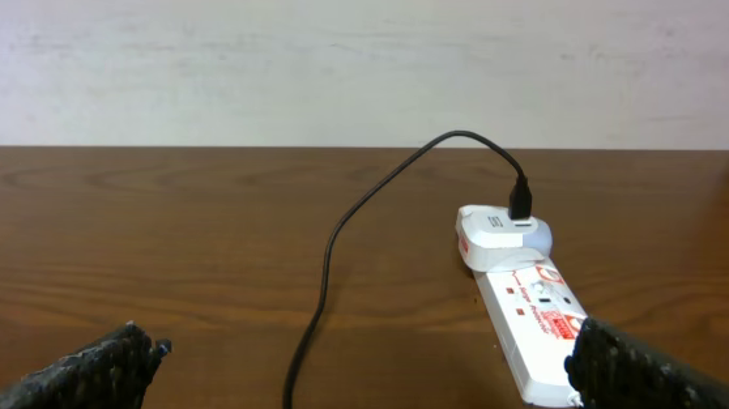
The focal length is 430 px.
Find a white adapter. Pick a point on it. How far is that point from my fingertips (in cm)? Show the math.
Where the fingertips would meet: at (350, 365), depth ~ 9.5 cm
White adapter: at (536, 314), depth ~ 29.8 cm
Forward = object depth - fingertip depth = 29.8 - 9.5 = 20.3 cm
Right of the fingertips ~ 13.1 cm
Down from the fingertips ~ 3.9 cm
Straight-line distance = sqrt(forward**2 + right**2 + down**2) = sqrt(20.3**2 + 13.1**2 + 3.9**2) = 24.5 cm
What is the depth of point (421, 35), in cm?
54.7
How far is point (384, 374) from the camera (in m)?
0.289
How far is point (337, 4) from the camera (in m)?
0.528
